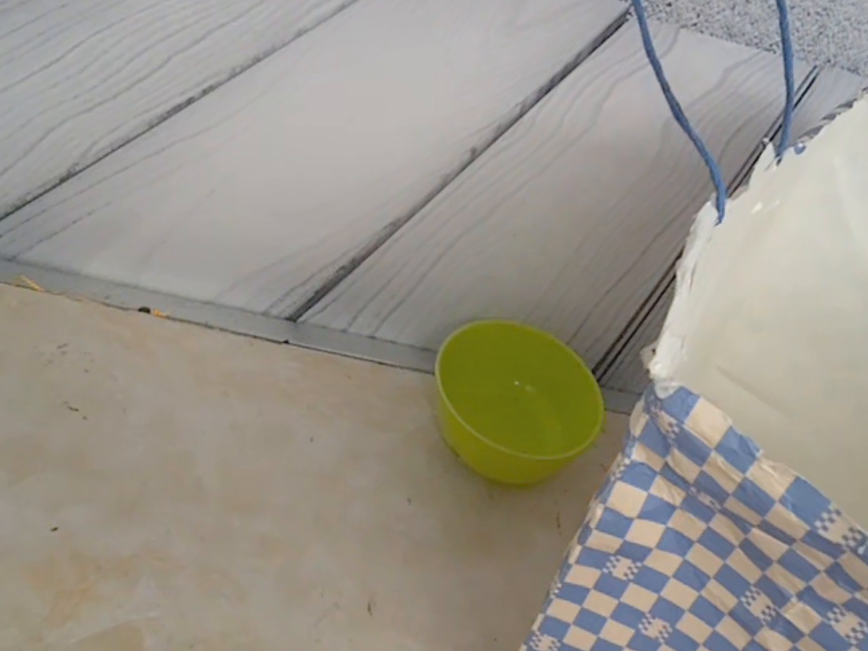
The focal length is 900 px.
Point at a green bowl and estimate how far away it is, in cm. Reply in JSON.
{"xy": [516, 403], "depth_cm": 59.8}
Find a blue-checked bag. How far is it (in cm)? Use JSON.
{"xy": [776, 628], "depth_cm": 30.7}
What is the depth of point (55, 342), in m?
0.55
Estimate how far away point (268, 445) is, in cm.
54.6
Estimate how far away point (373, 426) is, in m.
0.57
